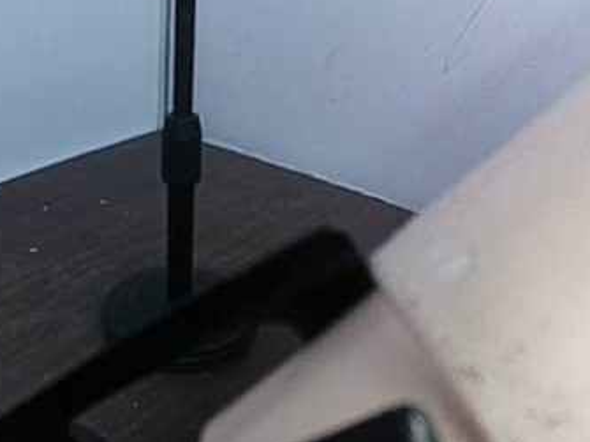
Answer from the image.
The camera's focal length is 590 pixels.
Okay, how far behind the spot at pixel [145, 275] does the spot at pixel [347, 173] sit (cm)? Tell me briefly. Close to 31.5 cm.
Okay, how far behind the spot at pixel [74, 346] does the spot at pixel [351, 18] sit (cm)? Tell me briefly. Close to 30.7 cm.
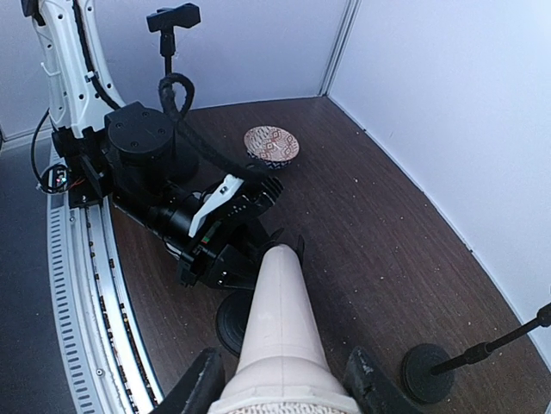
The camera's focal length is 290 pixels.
Okay, how far behind the spot at pixel [77, 373] does the spot at pixel [95, 264] sit (cm)? Tell me briefly. Close to 11.4 cm.
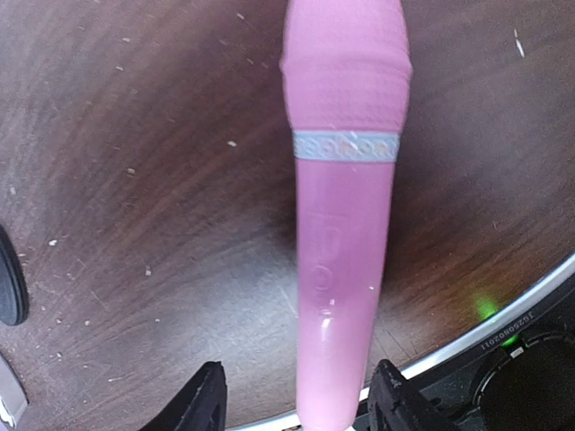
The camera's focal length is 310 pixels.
Okay, how far behind the pink microphone near [346, 242] does the rail near [466, 347] sit (cm)? Tell me briefly. Close to 3.1 cm.
